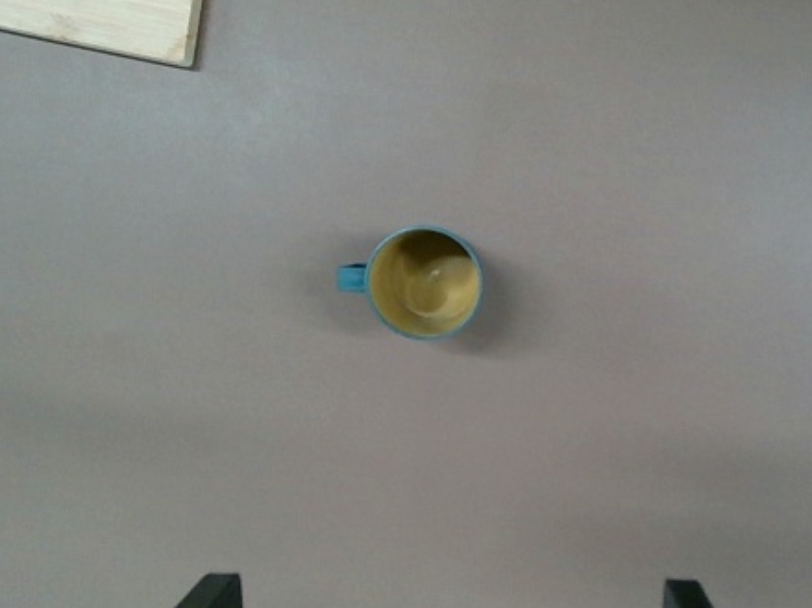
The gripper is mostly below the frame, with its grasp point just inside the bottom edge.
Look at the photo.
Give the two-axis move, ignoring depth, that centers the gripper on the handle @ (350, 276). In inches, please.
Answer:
left 3.9 inches and up 2.3 inches
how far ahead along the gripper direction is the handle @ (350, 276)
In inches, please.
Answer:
14.4 inches
